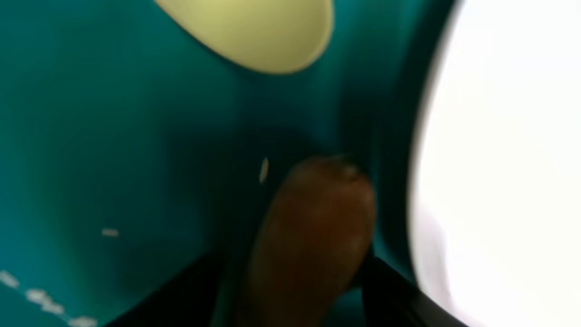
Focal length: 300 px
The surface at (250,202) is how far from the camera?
The camera is 9.2cm from the surface at (250,202).
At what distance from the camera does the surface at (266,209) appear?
Its depth is about 9.1cm.
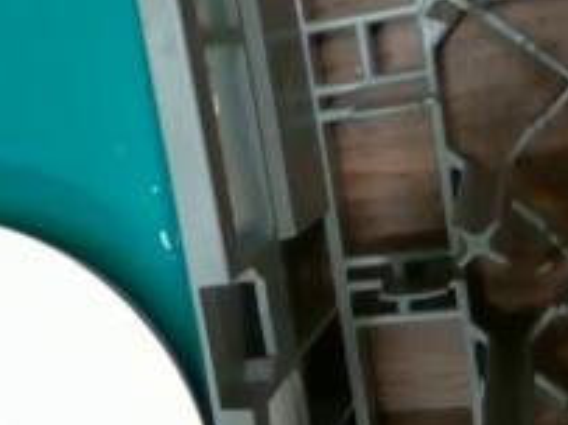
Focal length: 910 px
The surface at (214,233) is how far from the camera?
The camera is 19.8cm from the surface at (214,233).
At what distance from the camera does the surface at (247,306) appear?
Its depth is about 21.5cm.
